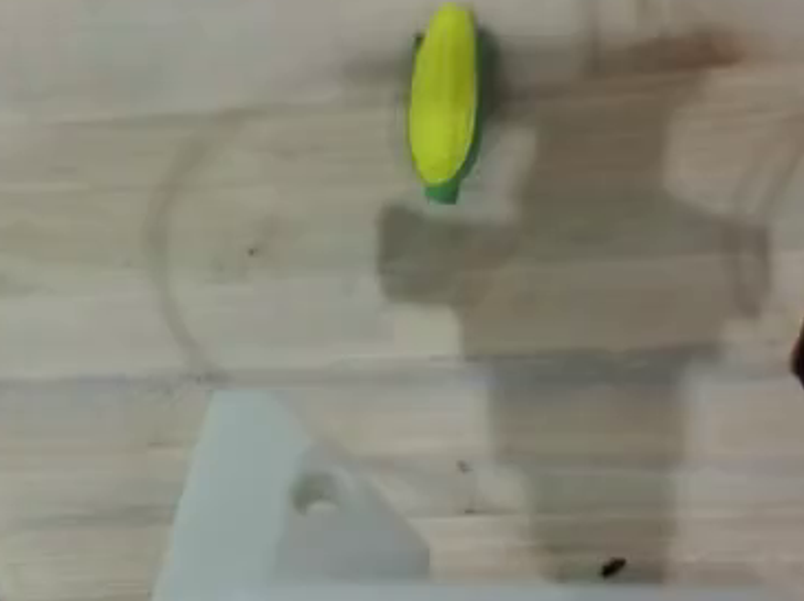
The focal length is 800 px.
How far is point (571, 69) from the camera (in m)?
0.391
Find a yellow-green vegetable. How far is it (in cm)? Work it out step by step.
Location: (446, 100)
Edge pixels: (436, 201), (456, 6)
Span in pixels = √((456 − 436)² + (201 − 6)²) = 196 px
Real span ≈ 9.0 cm
Depth = focal length × real span ÷ span in pixels = 800 × 9.0 ÷ 196 = 36.7 cm
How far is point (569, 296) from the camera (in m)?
0.412
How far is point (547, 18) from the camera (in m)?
0.389
